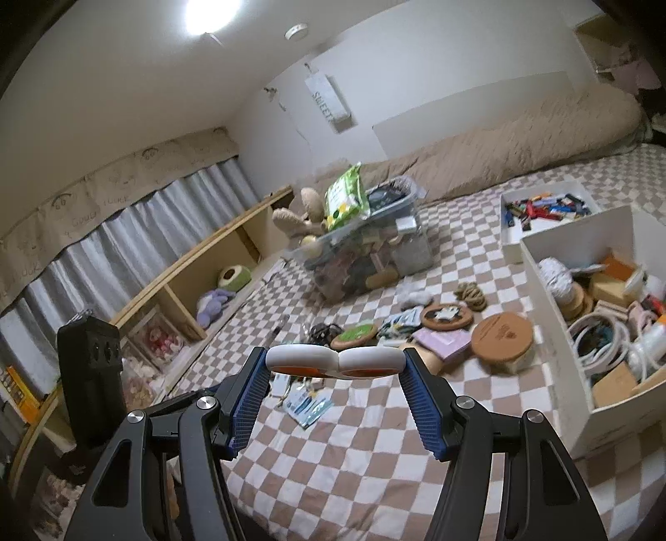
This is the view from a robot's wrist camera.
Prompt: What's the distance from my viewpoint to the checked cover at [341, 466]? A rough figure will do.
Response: 29 centimeters

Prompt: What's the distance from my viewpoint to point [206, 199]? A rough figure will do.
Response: 126 centimeters

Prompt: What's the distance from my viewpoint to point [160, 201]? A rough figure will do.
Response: 103 centimeters

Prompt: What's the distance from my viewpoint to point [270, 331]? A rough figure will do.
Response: 75 centimeters

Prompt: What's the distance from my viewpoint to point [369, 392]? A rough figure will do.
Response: 40 centimeters

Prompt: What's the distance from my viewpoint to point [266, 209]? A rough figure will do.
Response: 125 centimeters

